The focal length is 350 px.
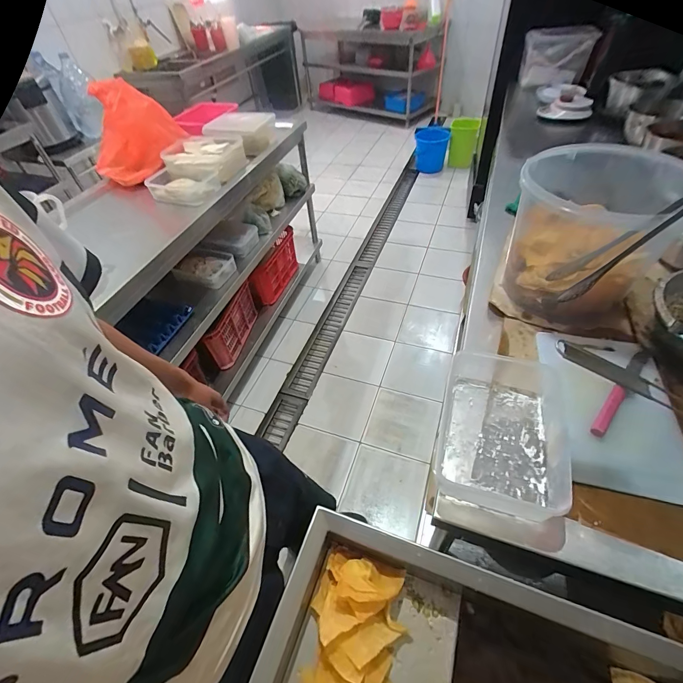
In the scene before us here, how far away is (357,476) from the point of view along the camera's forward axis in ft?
4.85

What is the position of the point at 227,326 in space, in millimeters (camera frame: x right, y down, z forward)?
(-526, -71, 1608)

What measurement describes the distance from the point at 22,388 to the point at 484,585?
0.52 m

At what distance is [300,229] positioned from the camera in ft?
8.61

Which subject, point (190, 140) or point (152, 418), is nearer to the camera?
point (152, 418)

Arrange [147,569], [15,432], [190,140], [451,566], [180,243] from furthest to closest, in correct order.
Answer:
[180,243] → [190,140] → [451,566] → [147,569] → [15,432]

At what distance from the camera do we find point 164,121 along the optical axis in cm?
151.0

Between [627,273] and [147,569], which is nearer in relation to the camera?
[147,569]

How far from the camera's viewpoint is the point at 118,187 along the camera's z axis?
4.820 feet

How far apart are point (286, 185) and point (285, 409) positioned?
130.0 cm

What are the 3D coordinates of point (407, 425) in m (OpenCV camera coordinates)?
(0.301, 0.382, 1.599)

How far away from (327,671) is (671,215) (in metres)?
0.78

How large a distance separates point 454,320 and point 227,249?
51.64 inches

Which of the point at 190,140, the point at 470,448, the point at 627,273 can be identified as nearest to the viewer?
the point at 470,448

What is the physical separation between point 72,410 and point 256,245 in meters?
1.56

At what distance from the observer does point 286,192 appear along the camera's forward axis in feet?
6.98

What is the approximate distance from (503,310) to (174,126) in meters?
1.61

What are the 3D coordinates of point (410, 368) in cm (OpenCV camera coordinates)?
(36.5, 14.3, 184.3)

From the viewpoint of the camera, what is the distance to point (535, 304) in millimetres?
737

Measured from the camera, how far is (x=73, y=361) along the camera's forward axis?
231 mm

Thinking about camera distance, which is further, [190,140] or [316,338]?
[316,338]

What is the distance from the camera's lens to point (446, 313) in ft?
6.86

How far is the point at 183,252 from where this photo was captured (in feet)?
5.99
